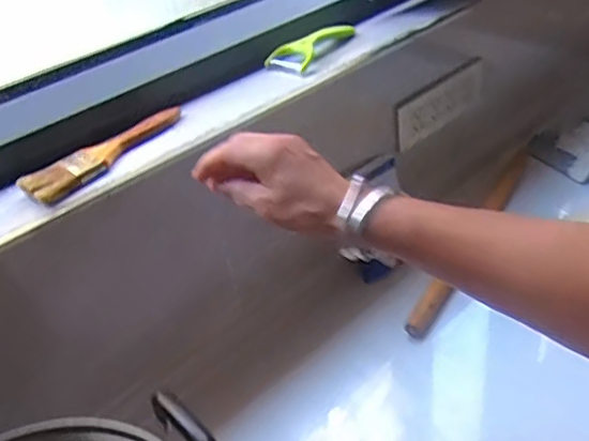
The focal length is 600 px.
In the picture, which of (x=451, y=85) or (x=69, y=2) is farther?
(x=69, y=2)

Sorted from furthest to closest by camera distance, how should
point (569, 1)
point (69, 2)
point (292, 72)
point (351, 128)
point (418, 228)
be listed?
1. point (69, 2)
2. point (569, 1)
3. point (351, 128)
4. point (292, 72)
5. point (418, 228)

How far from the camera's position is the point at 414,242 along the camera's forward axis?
392mm

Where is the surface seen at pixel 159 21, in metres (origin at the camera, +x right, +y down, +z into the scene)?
(-0.528, -0.775, 2.354)

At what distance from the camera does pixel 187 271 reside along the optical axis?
0.744m

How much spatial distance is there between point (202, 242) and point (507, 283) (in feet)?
1.425

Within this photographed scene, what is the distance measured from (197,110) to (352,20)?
0.287 m

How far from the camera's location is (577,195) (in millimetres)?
1020

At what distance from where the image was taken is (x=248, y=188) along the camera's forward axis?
451 millimetres

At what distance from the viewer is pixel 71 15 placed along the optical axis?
224.1cm

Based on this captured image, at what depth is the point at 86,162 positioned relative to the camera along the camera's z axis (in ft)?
1.929

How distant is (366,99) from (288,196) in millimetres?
408

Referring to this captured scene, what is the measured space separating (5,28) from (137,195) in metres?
1.789

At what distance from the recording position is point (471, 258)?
0.375 metres

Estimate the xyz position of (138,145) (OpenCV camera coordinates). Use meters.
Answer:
(-0.159, -0.077, 0.616)

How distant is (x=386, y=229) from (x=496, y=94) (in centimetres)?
71.1

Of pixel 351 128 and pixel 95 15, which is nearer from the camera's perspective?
pixel 351 128

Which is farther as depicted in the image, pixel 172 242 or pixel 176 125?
pixel 172 242

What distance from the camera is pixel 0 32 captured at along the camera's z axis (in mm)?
2130

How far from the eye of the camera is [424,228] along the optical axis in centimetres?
38.6

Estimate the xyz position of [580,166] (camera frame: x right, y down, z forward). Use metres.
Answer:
(0.474, -0.089, 0.998)

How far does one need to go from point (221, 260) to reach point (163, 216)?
0.294 ft

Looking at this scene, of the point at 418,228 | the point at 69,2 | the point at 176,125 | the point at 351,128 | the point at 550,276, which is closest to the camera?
the point at 550,276
